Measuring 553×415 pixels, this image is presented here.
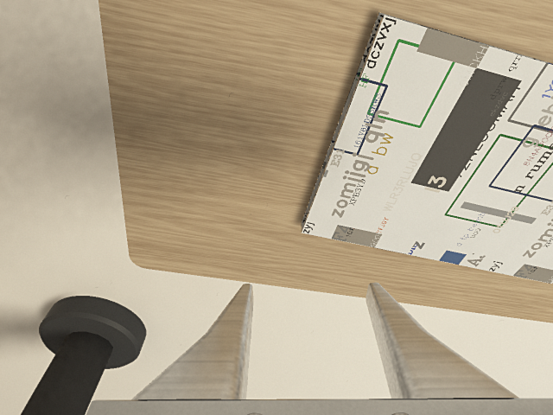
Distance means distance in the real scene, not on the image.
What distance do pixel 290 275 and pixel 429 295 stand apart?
12.2cm

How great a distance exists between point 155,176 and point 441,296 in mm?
252

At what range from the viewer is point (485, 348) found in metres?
0.33

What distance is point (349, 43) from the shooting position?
17.3 cm

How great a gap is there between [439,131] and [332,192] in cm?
7.0

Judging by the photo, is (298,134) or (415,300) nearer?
(298,134)

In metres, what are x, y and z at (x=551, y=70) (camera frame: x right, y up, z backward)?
(0.138, 0.069, -0.168)

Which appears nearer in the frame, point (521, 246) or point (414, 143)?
point (414, 143)

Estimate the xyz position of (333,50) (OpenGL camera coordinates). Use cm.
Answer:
(3.0, 8.2, -17.5)

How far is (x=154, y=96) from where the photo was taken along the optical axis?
0.19 metres

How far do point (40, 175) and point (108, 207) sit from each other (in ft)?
0.15

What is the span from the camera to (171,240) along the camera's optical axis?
256 millimetres

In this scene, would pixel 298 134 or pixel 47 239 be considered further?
pixel 47 239

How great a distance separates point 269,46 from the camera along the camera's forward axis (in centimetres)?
17.5

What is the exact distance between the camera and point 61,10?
167 millimetres

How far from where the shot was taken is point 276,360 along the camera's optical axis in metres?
0.35

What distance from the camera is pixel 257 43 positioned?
0.571 feet
